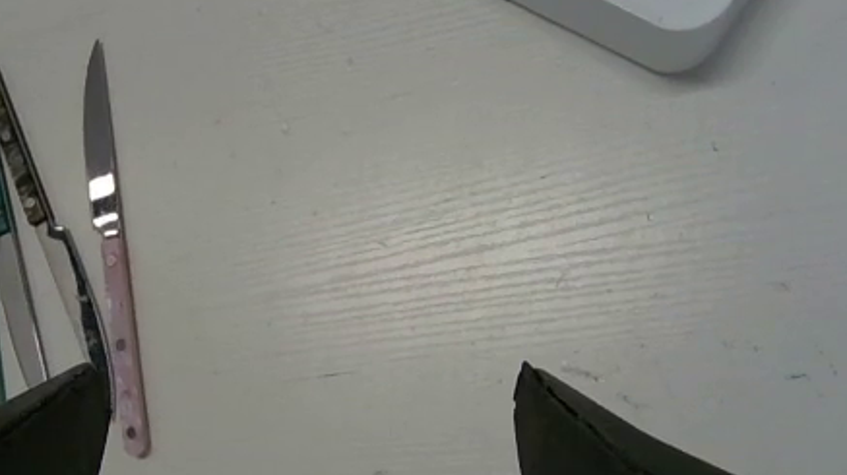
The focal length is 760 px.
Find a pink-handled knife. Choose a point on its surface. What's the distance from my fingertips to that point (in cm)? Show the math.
Where the fingertips would meet: pixel (309, 385), depth ≈ 14.9 cm
Pink-handled knife: pixel (113, 258), depth ≈ 40.8 cm
Forward = object depth − fingertip depth = 40.8 − 14.9 = 25.9 cm
Right of the fingertips ≈ -11.7 cm
Down from the fingertips ≈ -3.9 cm
Straight-line distance = √(forward² + right² + down²) = √(25.9² + (-11.7)² + (-3.9)²) = 28.7 cm
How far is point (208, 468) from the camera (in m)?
0.38
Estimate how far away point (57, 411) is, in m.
0.12
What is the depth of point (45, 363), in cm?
41.6
